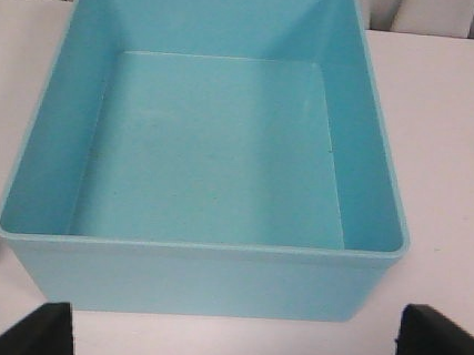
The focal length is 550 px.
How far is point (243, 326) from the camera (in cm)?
39.4
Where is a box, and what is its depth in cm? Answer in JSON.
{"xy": [202, 171], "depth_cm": 47.5}
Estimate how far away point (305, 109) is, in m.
0.532
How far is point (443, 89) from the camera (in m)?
0.561
